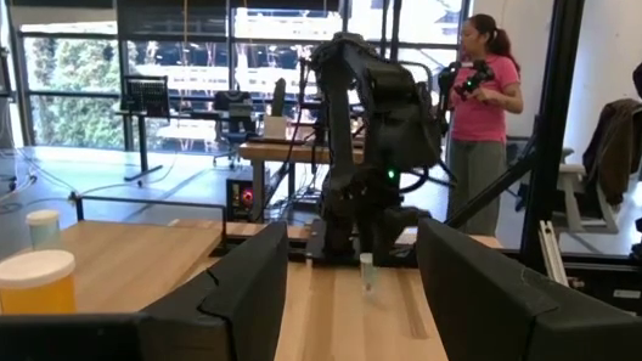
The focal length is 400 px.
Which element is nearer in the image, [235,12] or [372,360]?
[372,360]

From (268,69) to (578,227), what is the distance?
2.974m

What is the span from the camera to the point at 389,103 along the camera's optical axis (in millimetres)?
527

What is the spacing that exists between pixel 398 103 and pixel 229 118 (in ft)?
11.009

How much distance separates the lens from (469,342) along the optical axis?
0.258ft

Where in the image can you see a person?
[479, 105]

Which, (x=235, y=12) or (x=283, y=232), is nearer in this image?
(x=283, y=232)

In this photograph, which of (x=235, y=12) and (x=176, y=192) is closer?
(x=176, y=192)

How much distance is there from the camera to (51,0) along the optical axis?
389.2 cm

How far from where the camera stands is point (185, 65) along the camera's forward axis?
395.0cm

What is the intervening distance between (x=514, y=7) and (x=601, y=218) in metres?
2.382

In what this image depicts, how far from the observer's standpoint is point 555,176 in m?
0.702

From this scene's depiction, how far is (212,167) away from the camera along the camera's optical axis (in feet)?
13.591

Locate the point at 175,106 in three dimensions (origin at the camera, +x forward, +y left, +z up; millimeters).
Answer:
(3994, 1495, 764)

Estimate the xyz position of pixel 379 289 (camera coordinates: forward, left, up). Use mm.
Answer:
(675, -99, -185)

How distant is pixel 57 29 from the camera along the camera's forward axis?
3.935 meters

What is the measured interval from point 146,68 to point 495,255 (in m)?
4.443

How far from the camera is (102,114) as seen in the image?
4.086 m
